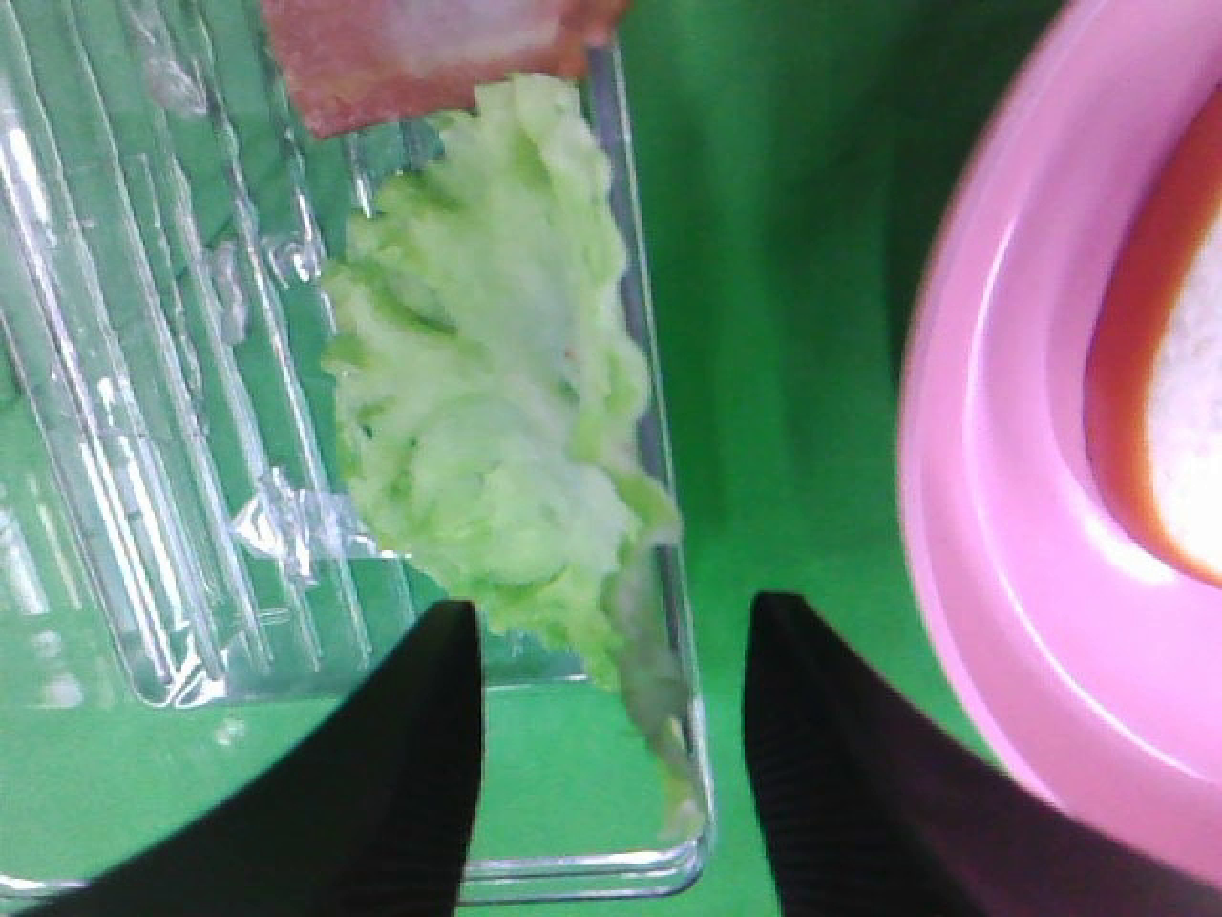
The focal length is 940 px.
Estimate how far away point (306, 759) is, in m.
0.08
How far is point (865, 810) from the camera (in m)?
0.07
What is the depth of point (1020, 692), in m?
0.17
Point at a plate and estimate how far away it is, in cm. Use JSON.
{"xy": [1075, 644], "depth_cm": 17.3}
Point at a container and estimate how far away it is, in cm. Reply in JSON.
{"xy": [193, 568], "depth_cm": 19.5}
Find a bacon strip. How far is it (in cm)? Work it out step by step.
Position in the image: (363, 62)
Opposite edges: (283, 68), (585, 68)
Size in the image = 585 - 283 = 302 px
Real size ≈ 5.0 cm
Distance from the camera = focal length × real size / size in the image = 940 × 5.0 / 302 = 15.6 cm
